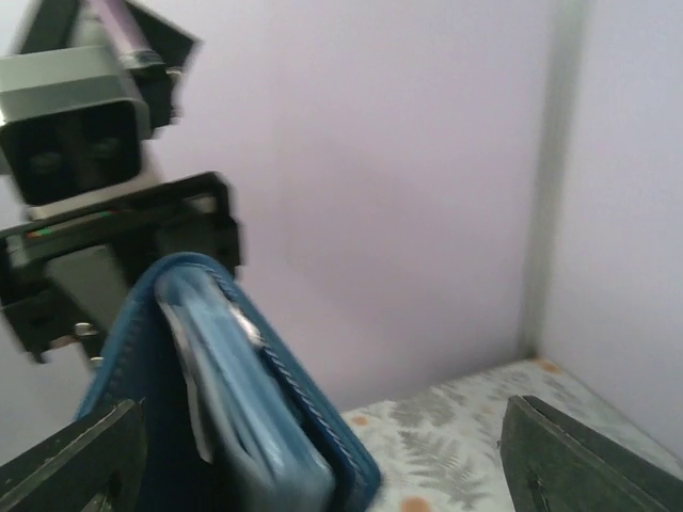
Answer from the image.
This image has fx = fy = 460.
Give the depth of the surface at [190, 380] relative to the camera. Report lengths in meters.
Answer: 0.110 metres.
I want to know how far the surface at [251, 21] is from the camera. Report lengths in meters.
Answer: 0.543 metres.
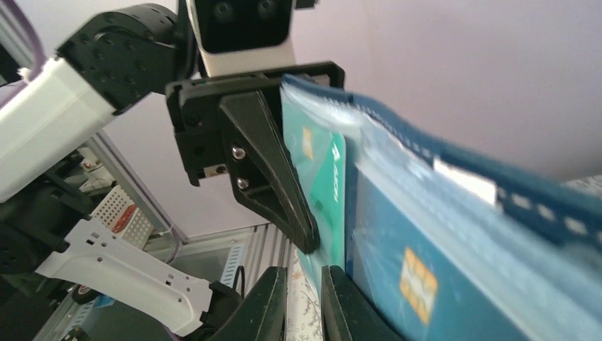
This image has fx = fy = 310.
Give the depth of the surface at [28, 211] relative to the camera. Report lengths in meters.
Answer: 0.307 metres.
I want to know how far the surface at [201, 297] is from the camera. Report lengths in meters.
Answer: 0.415 metres.
